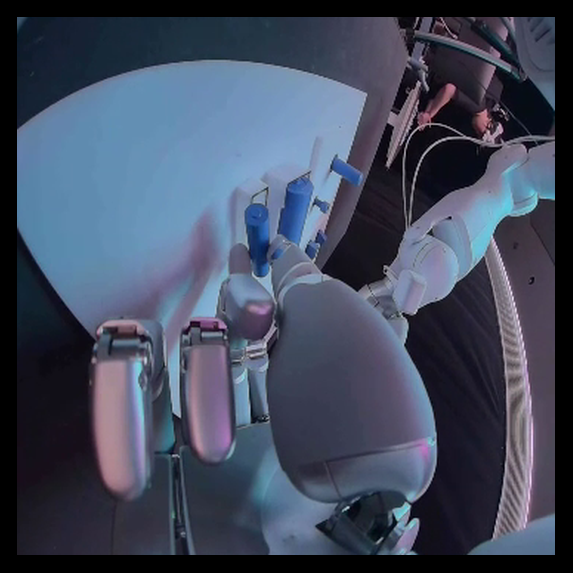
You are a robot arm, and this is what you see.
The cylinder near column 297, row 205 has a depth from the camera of 16.2 cm.
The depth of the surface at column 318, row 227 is 35.3 cm.
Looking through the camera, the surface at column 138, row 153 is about 6.3 cm away.
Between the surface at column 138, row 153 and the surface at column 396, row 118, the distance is 170.9 cm.
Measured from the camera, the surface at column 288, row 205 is 16.1 cm away.
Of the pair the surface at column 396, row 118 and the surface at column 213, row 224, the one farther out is the surface at column 396, row 118.
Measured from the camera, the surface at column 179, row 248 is 10.6 cm away.
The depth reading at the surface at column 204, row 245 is 12.4 cm.
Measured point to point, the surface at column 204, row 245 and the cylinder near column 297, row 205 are 8.1 cm apart.
